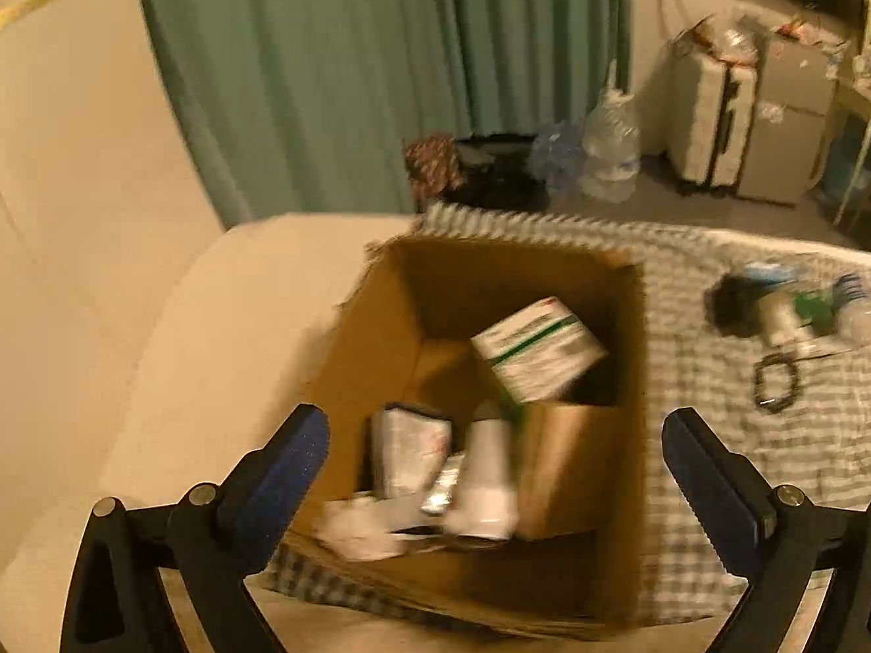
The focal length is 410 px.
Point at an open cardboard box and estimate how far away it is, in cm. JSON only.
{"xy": [393, 304], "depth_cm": 35.4}
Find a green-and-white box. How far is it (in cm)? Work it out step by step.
Pixel: (541, 346)
Opposite edges: (493, 378), (586, 328)
Size in pixels = √((586 − 493)² + (378 − 328)²) = 106 px
True size ≈ 8.6 cm
Distance from the camera = focal length × true size / size in pixels = 410 × 8.6 / 106 = 33.3 cm
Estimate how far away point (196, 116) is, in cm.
49.4
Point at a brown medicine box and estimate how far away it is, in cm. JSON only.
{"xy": [564, 467], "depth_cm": 27.2}
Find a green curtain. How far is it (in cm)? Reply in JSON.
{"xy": [378, 40], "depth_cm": 107.1}
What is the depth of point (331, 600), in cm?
25.2
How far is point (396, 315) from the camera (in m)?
0.36
